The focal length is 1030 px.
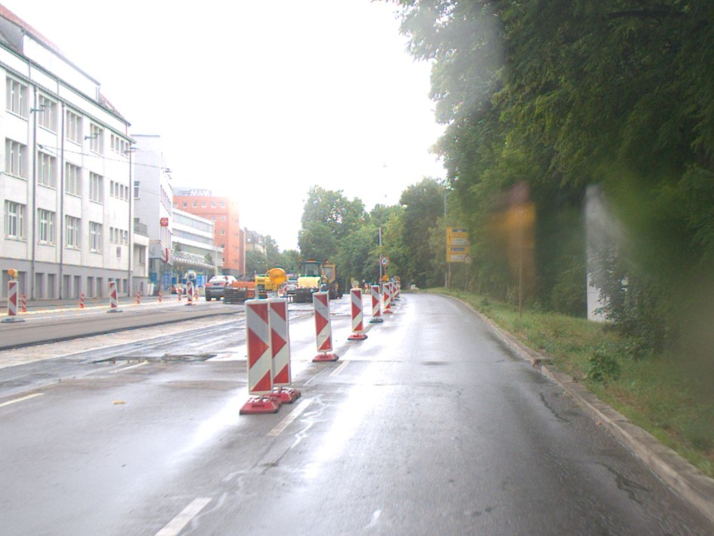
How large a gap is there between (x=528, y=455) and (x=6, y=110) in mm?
62893

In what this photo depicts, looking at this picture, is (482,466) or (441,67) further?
(441,67)

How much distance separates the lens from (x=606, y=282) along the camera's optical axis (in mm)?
32623

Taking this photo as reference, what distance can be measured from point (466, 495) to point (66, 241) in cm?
7431

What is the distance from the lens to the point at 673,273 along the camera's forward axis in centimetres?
1585

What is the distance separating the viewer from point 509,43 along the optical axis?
17.6 m

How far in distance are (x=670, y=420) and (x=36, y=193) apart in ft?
219

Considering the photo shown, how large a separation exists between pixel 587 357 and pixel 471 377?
2.57m

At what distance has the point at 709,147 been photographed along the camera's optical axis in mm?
15547

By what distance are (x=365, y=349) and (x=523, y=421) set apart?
1079 centimetres

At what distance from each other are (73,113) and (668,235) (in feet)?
234

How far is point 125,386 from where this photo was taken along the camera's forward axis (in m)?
15.2

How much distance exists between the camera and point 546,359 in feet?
58.3

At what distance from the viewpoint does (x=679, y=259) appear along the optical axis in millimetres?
16104

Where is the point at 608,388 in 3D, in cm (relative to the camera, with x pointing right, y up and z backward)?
(312, -143, -1261)

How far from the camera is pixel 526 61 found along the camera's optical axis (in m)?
15.6

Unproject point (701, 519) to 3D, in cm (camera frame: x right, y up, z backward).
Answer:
(225, -157, -656)

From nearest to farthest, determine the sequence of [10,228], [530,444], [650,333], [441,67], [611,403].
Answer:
[530,444] → [611,403] → [441,67] → [650,333] → [10,228]

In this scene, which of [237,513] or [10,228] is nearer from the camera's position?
[237,513]

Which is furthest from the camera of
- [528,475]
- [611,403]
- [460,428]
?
[611,403]

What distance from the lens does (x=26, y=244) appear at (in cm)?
7009

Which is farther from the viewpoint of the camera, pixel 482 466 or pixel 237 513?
pixel 482 466

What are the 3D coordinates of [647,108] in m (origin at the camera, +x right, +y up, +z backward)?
(5.03, 2.64, -17.52)
